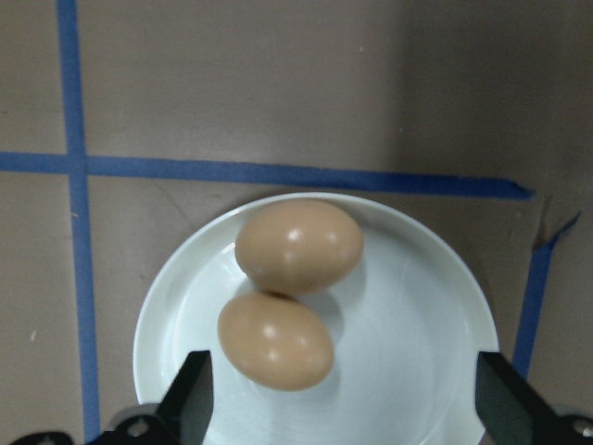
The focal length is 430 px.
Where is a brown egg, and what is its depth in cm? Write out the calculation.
Location: (272, 337)
Opposite edges: (220, 313), (330, 368)
Apparent size = sqrt((330 - 220)**2 + (368 - 313)**2) = 123 px
Actual size ~ 5.7 cm
Depth = focal length * actual size / apparent size = 430 * 5.7 / 123 = 19.9 cm
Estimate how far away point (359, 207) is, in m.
0.20
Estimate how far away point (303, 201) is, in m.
0.19
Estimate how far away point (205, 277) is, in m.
0.22
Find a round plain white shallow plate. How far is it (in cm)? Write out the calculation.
Location: (409, 319)
Opposite edges: (139, 318), (491, 318)
Apparent size = 491 - 139 = 352 px
Actual size ~ 17.1 cm
Depth = focal length * actual size / apparent size = 430 * 17.1 / 352 = 20.9 cm
